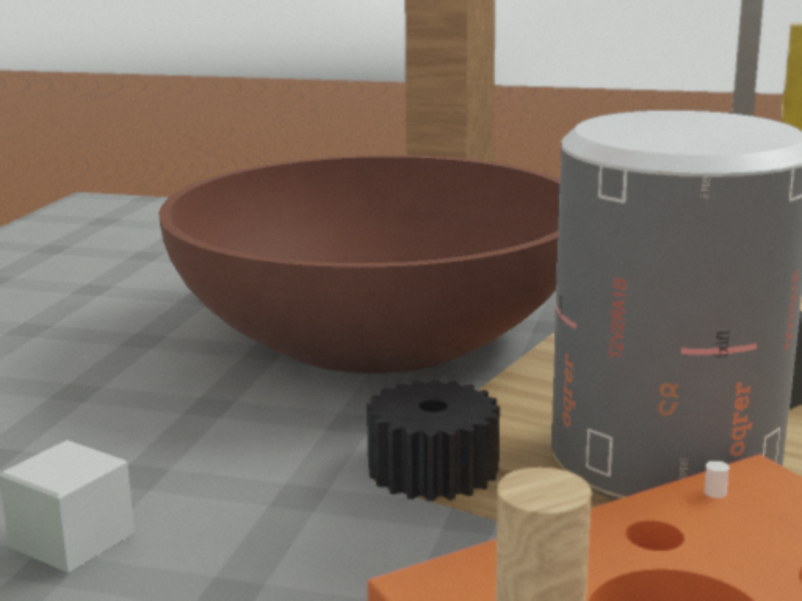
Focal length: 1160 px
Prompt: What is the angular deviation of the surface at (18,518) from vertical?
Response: About 0°

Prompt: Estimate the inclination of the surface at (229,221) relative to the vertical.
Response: About 24°

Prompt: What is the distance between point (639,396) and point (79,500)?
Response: About 16 cm

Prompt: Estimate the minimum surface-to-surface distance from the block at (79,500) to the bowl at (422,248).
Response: About 9 cm

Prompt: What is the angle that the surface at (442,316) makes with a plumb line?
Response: About 27°

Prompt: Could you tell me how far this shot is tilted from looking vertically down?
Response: About 70°

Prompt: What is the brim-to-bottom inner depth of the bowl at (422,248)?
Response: About 5 cm

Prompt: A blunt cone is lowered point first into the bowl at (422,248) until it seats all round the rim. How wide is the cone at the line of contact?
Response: About 17 cm

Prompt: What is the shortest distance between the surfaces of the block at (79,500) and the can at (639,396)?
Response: About 13 cm

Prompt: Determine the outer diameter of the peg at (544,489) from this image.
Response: About 2 cm

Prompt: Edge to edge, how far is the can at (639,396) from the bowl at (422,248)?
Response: About 3 cm

